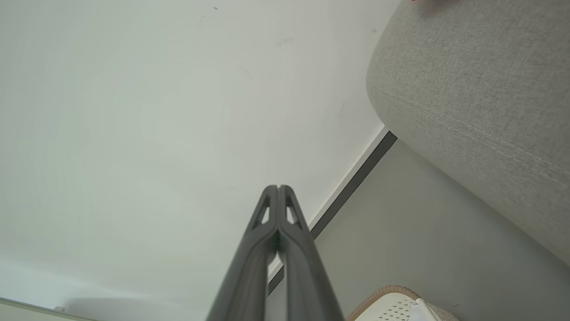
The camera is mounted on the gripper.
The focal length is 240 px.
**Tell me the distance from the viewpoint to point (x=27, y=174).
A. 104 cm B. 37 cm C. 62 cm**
C

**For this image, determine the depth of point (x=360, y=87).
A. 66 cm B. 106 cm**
A

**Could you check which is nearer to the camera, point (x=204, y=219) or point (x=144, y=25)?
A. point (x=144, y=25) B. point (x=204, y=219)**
A

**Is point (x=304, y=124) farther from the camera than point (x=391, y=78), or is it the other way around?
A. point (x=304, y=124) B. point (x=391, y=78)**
A

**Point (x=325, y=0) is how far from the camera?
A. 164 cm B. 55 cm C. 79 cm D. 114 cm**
B

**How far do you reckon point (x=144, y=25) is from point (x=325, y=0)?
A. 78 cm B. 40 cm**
B

